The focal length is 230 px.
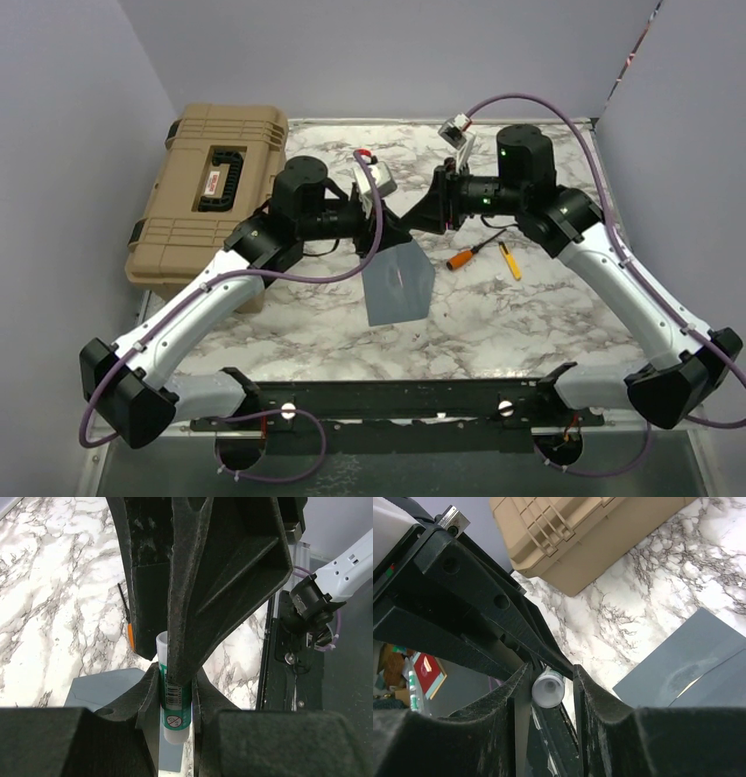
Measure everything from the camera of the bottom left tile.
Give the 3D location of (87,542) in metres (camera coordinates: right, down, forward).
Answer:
(-0.258, -0.248, 0.579)

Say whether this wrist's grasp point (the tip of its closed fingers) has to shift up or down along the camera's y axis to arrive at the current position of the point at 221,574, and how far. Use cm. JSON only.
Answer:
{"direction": "up", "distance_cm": 4.8}

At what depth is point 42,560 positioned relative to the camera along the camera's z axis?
0.537 meters

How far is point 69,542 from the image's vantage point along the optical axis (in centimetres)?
57.2

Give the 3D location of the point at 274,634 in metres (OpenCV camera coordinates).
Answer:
(0.201, -0.013, 0.530)

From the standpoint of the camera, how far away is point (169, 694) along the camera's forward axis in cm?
10.1

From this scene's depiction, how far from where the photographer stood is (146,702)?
0.084 meters

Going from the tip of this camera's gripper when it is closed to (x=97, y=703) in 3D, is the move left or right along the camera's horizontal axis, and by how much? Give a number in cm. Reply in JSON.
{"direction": "left", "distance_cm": 15.8}

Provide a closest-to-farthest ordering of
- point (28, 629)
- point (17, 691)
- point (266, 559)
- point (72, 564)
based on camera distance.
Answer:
point (266, 559)
point (17, 691)
point (28, 629)
point (72, 564)

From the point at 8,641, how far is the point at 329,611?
2.029ft

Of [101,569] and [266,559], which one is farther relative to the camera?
[101,569]

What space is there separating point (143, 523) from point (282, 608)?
52.0 cm

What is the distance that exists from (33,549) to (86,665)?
33.9 cm

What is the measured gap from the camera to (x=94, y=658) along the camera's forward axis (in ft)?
1.472

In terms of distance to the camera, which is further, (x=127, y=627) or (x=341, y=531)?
(x=341, y=531)

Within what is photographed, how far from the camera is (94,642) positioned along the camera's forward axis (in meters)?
0.463

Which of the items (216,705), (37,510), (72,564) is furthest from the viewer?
(37,510)

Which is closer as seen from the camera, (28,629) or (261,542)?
(261,542)

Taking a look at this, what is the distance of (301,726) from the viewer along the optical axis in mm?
32

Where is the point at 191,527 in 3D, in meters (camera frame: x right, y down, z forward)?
(0.001, -0.039, 0.079)

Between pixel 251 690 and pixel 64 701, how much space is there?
1.169 ft

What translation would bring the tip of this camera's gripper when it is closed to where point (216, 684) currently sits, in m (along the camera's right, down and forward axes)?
(0.064, 0.071, 0.312)

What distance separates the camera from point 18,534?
562 millimetres

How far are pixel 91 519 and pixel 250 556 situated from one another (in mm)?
661

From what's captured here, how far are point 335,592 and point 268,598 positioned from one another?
347mm

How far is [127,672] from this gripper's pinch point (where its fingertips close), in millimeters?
320

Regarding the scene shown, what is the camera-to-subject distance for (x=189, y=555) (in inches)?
3.27
